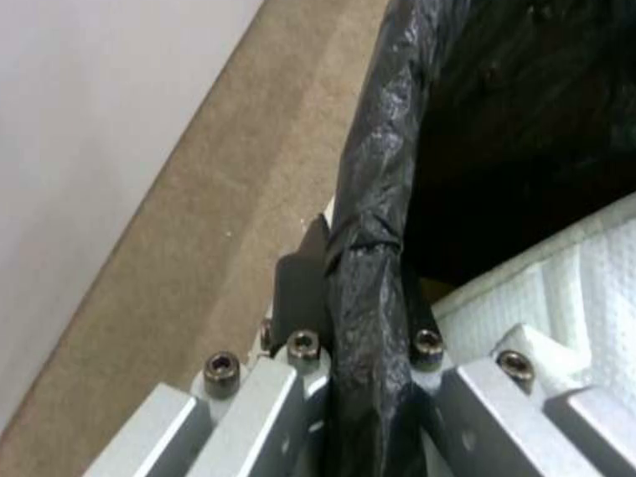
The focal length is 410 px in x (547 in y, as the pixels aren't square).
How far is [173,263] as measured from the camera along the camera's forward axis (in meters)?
0.533

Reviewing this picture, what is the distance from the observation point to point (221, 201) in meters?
0.585

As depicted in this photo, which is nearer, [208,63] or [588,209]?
[588,209]

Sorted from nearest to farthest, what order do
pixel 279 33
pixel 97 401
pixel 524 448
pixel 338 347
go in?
pixel 524 448 < pixel 338 347 < pixel 97 401 < pixel 279 33

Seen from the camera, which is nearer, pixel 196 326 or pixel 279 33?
pixel 196 326

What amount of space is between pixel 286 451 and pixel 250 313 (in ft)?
1.467

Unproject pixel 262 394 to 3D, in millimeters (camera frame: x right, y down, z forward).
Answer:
(-11, 23, 79)

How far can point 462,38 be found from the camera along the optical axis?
14.9 centimetres

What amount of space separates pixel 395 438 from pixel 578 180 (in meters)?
0.167

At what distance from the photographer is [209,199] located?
1.912ft

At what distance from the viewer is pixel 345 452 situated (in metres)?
0.088

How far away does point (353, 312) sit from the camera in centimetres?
9.5

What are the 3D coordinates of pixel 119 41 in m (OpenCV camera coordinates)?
(-0.206, -0.153, 0.418)

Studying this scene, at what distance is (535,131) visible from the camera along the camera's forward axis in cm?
18.9

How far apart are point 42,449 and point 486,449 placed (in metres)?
0.494

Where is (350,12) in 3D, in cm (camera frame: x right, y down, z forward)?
(6.4, -33.4, 81.7)

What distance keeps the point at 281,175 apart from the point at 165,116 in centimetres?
17.4

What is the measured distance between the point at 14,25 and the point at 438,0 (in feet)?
1.056

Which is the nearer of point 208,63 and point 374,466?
point 374,466

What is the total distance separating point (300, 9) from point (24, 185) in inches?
22.81

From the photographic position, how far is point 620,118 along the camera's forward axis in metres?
0.188

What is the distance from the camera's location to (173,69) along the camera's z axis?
1.767 ft

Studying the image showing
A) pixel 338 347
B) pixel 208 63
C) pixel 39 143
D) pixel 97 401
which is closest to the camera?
pixel 338 347
